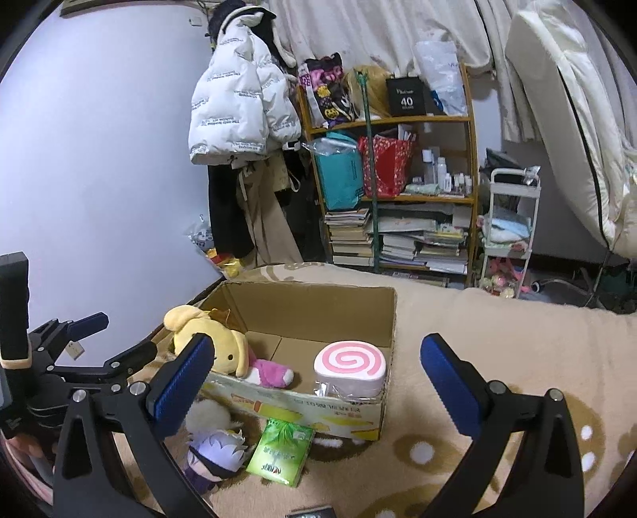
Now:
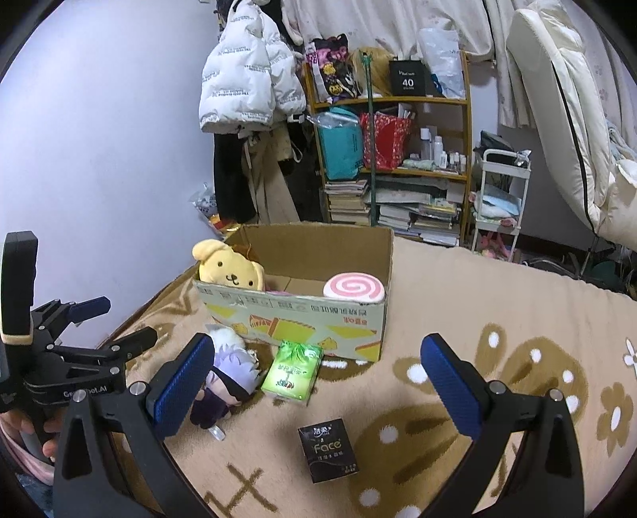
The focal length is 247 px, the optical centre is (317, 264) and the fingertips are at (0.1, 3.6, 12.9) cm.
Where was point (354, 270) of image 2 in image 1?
[350, 336]
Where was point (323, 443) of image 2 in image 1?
out of view
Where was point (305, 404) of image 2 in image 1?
[295, 486]
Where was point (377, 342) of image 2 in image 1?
[375, 428]
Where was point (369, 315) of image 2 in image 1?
[363, 412]
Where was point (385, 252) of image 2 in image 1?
[387, 314]
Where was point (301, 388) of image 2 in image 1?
[289, 473]
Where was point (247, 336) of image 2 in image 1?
[232, 407]
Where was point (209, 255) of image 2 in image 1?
[182, 325]
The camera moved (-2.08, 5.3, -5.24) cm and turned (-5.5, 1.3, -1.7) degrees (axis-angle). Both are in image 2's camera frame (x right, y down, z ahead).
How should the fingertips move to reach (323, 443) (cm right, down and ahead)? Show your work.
Same point in image 1: out of view, so can't triangulate
Depth ≈ 19.5 cm
Right of the camera ≈ 0.6 cm
Down from the camera ≈ 17.5 cm
Offset = (right, down, depth) − fingertips = (0.6, 17.5, 19.5) − (0.1, 3.6, 12.9) = (0.5, 13.9, 6.6) cm
Is that point where the fingertips would close? no
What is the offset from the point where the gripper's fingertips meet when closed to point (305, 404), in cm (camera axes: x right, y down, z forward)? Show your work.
Same point in image 1: (295, 486)
Lens distortion: too large to triangulate
Depth ≈ 25.0 cm
Right of the camera ≈ -1.4 cm
Down from the camera ≈ 16.1 cm
Offset = (right, down, depth) − fingertips = (-1.4, 16.1, 25.0) − (0.1, 3.6, 12.9) = (-1.5, 12.5, 12.1) cm
Is that point where the fingertips would close? no
